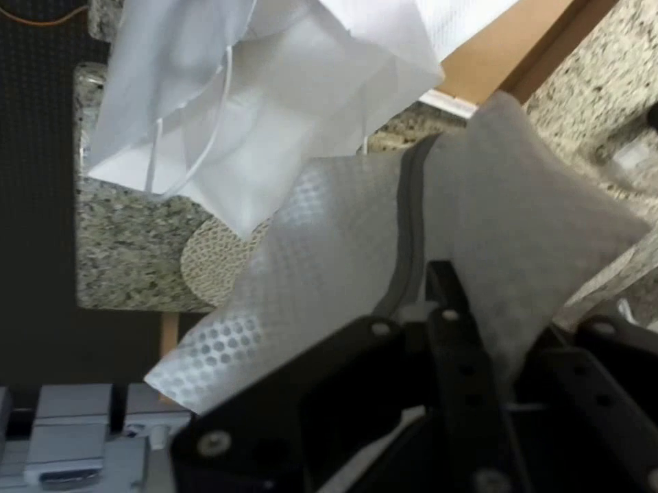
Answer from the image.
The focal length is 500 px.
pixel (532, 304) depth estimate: 118 mm
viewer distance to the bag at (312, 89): 429 mm
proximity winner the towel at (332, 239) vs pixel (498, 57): the towel at (332, 239)
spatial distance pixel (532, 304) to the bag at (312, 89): 349 mm
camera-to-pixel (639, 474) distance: 67 mm
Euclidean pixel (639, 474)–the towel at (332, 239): 144 mm
